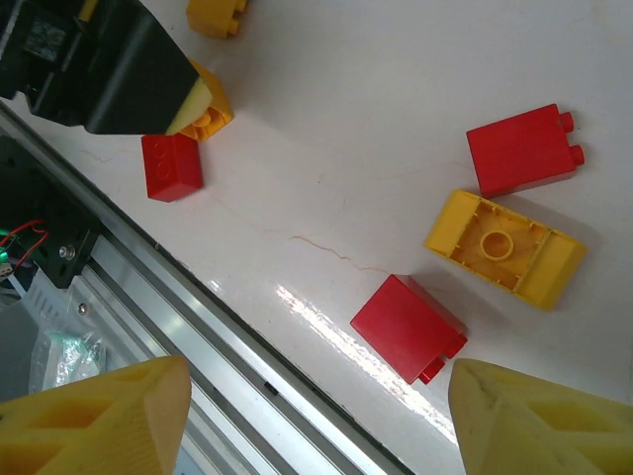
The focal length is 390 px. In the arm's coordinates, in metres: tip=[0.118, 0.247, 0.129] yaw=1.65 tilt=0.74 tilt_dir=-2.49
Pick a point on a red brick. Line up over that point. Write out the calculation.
Red brick: pixel (406, 327)
Where the gripper would land: (406, 338)
Gap right in the picture ≈ -0.001 m
Gap up in the picture ≈ 0.005 m
Picture right, in the arm's axes = (cos(yaw), sin(yaw)) = (cos(1.65), sin(1.65)) = (-0.079, 0.997)
Picture up, in the arm's axes = (-sin(yaw), cos(yaw)) = (-0.997, -0.079)
Move = gap right × picture right + gap up × picture up = -0.001 × (-0.079, 0.997) + 0.005 × (-0.997, -0.079) = (-0.005, -0.001) m
Target = tip + move = (0.118, 0.247) + (-0.005, -0.001) = (0.113, 0.246) m
Length of the move = √((-0.005)² + (-0.001)²) = 0.005 m
Lined up before the move (within 0.02 m)? 0.005 < 0.02, so yes
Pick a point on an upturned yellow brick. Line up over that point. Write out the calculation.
Upturned yellow brick: pixel (504, 247)
Where the gripper would land: (406, 338)
Gap right in the picture ≈ 0.041 m
Gap up in the picture ≈ 0.039 m
Picture right, in the arm's axes = (cos(yaw), sin(yaw)) = (cos(1.65), sin(1.65)) = (-0.079, 0.997)
Picture up, in the arm's axes = (-sin(yaw), cos(yaw)) = (-0.997, -0.079)
Move = gap right × picture right + gap up × picture up = 0.041 × (-0.079, 0.997) + 0.039 × (-0.997, -0.079) = (-0.042, 0.038) m
Target = tip + move = (0.118, 0.247) + (-0.042, 0.038) = (0.076, 0.285) m
Length of the move = √((-0.042)² + 0.038²) = 0.057 m
Lined up before the move (within 0.02 m)? 0.057 ≥ 0.02, so no
